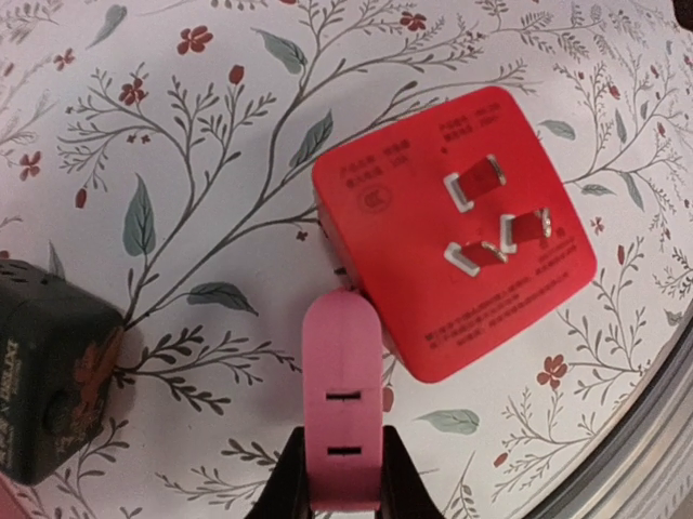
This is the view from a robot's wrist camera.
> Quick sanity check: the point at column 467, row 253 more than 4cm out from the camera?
yes
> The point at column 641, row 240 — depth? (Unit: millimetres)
~172mm
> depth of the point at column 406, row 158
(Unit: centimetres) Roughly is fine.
~8cm
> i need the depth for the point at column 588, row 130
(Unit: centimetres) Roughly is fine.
~17cm
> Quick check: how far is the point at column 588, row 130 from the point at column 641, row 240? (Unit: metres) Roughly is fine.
~0.07m
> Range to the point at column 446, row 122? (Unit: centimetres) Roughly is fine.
~8cm
